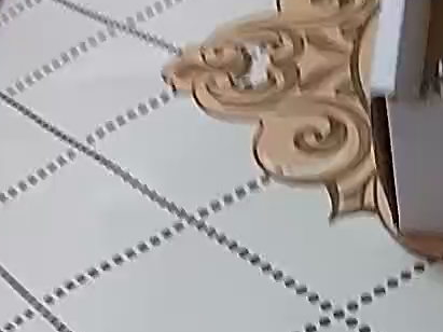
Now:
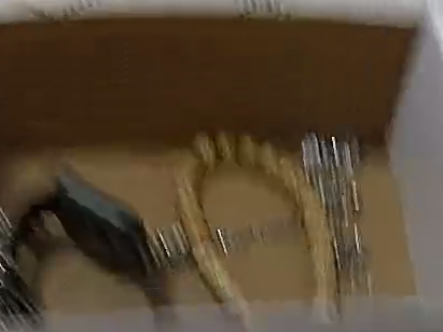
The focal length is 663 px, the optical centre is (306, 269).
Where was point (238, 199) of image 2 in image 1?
out of view
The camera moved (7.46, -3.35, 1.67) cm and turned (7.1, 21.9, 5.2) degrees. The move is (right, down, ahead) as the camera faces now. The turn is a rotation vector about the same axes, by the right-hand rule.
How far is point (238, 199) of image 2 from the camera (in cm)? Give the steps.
Match in image 1: out of view, so can't triangulate
Estimated depth ≈ 24.8 cm
